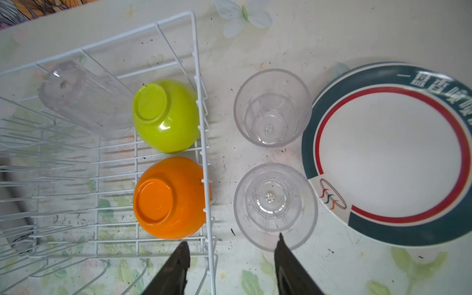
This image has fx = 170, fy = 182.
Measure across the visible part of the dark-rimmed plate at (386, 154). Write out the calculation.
True size ~ 20.0 cm
Opposite edges: (386, 62), (386, 243)
Apparent size = 243 - 62 = 181 px
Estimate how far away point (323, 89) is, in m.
0.216
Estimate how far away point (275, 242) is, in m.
0.185
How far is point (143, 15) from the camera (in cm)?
35.0
